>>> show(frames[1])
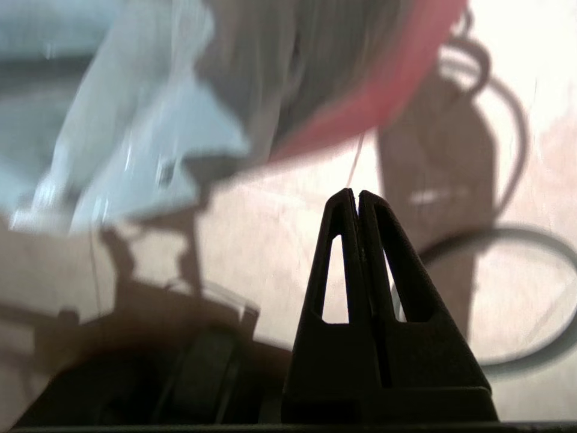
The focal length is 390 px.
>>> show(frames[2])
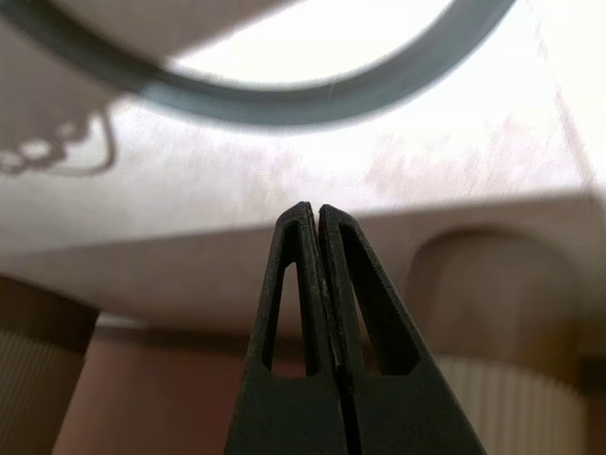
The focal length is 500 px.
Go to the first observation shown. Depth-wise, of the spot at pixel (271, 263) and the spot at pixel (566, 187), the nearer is the spot at pixel (566, 187).
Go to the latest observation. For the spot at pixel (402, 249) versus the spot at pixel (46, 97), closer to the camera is the spot at pixel (46, 97).
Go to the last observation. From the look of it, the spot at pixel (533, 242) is 35.7 cm from the camera.
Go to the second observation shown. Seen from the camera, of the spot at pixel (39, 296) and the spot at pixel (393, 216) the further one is the spot at pixel (39, 296).
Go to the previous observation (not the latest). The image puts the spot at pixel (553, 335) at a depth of 45.4 cm.
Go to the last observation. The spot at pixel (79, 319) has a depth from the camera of 94.5 cm.
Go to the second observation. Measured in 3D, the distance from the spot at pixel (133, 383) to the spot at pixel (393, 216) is 77.3 cm.
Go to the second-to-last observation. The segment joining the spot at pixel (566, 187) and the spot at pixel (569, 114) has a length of 7.6 cm.
